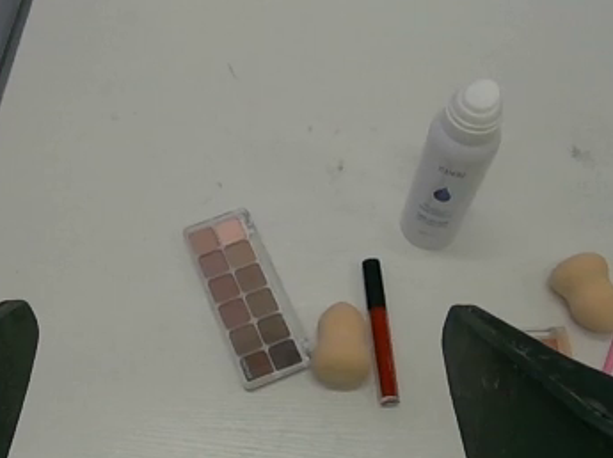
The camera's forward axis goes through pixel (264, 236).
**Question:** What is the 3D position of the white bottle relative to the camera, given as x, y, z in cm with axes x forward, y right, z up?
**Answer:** (39.8, 11.4, 5.7)

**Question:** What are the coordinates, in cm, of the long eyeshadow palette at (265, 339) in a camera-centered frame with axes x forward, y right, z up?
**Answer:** (47.6, 0.1, -7.1)

